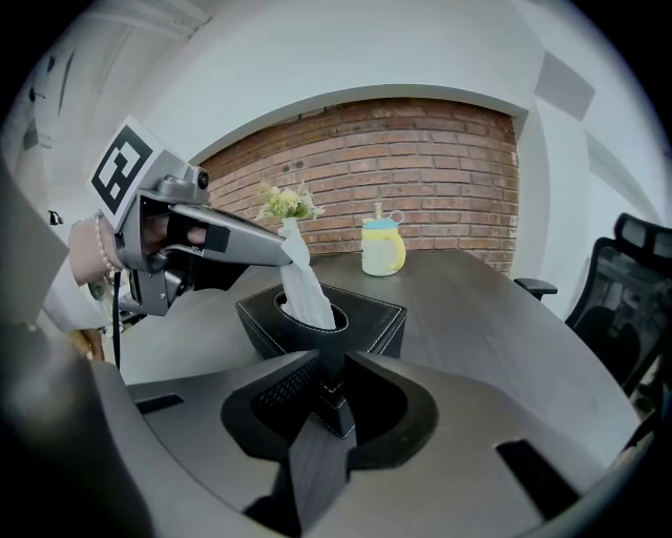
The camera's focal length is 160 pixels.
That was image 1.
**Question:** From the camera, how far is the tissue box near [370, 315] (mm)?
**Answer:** 161 millimetres

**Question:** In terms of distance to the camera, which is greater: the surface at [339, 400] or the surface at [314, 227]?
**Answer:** the surface at [314, 227]

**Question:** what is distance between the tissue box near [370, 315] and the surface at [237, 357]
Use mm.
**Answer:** 244 millimetres

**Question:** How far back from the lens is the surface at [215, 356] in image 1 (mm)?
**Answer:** 238 millimetres

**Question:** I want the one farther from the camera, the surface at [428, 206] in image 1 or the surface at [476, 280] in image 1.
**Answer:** the surface at [428, 206] in image 1

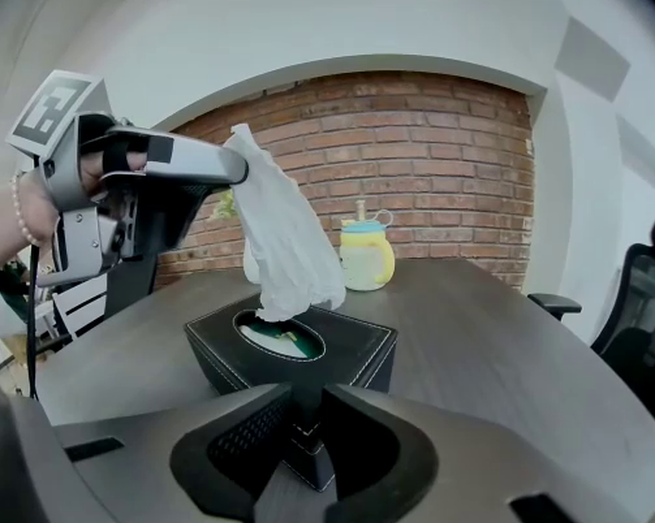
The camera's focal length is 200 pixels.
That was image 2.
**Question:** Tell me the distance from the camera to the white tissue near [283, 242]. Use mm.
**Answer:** 152 millimetres

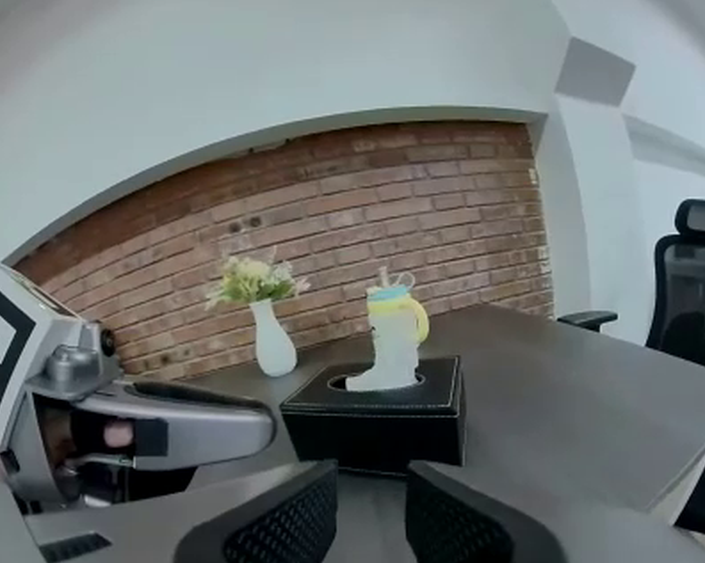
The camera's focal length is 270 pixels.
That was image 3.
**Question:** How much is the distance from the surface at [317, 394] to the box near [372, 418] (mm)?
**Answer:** 85 millimetres

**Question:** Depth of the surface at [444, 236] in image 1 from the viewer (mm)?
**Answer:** 623 millimetres

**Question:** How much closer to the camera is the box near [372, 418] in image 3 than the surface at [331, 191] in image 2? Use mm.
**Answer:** 456 millimetres

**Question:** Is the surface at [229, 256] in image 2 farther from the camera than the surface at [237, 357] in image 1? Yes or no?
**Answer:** yes

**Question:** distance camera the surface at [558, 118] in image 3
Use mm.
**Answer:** 759 millimetres

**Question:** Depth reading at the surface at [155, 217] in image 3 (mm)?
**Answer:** 826 millimetres

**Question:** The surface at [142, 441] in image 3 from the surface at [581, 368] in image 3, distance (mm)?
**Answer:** 553 millimetres

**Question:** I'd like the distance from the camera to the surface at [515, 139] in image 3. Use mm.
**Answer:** 920 millimetres

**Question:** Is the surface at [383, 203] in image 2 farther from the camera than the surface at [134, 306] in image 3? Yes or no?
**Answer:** no

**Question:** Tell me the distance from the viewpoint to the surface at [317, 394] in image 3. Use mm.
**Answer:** 300 millimetres

